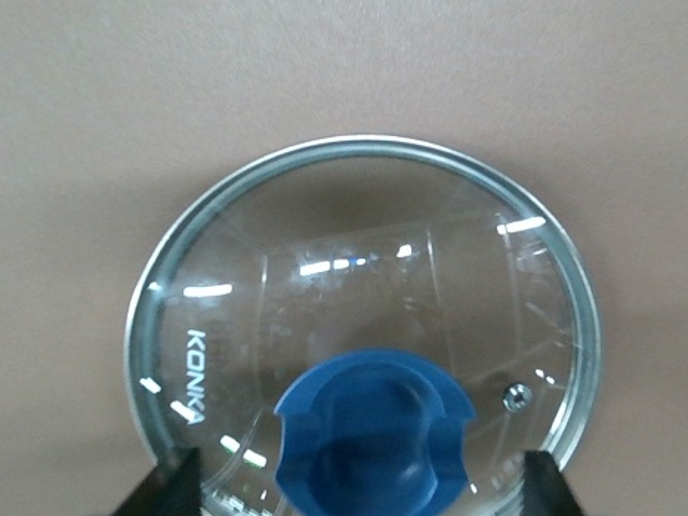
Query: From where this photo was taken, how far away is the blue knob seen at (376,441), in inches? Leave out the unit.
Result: 7.5
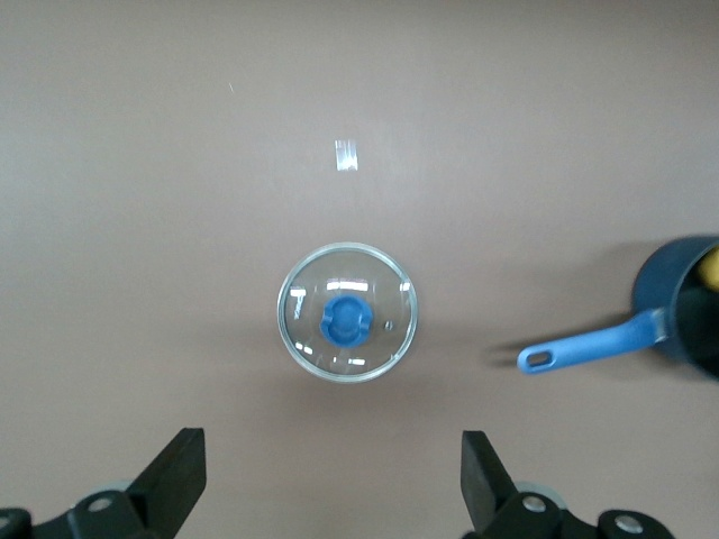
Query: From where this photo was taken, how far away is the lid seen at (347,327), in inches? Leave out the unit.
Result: 20.3
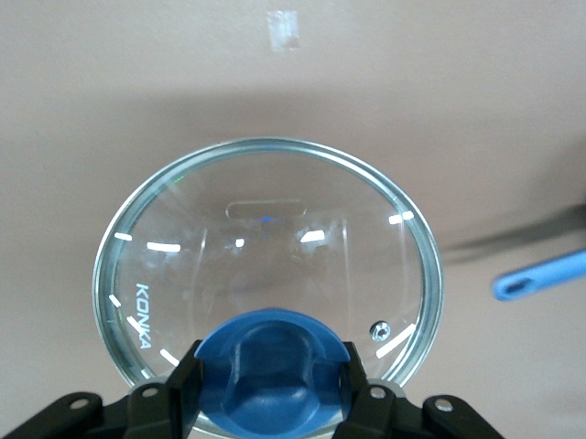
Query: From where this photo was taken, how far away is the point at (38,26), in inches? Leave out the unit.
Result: 11.1
